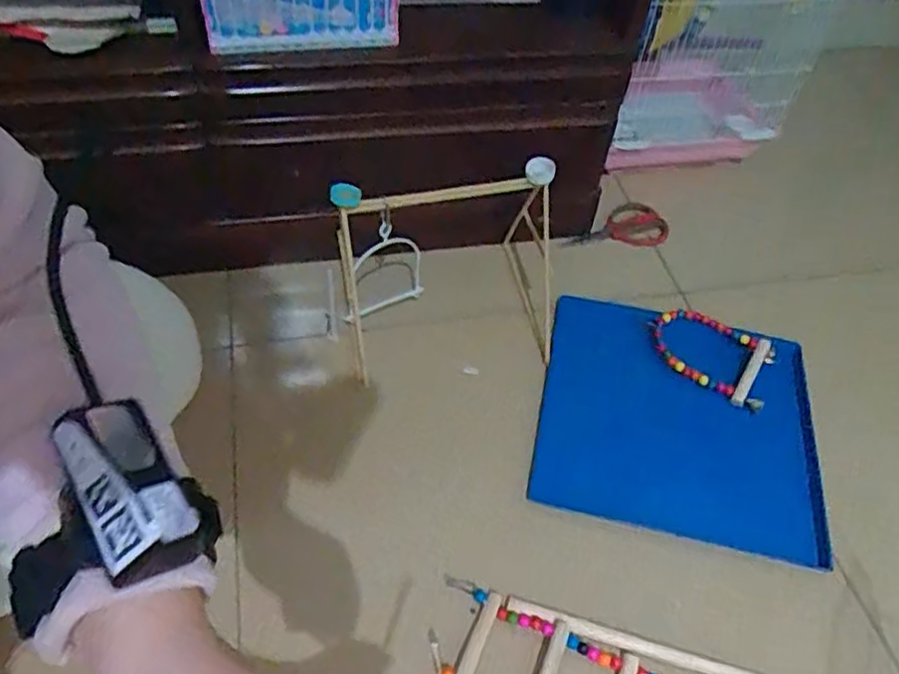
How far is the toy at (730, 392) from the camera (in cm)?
86.8
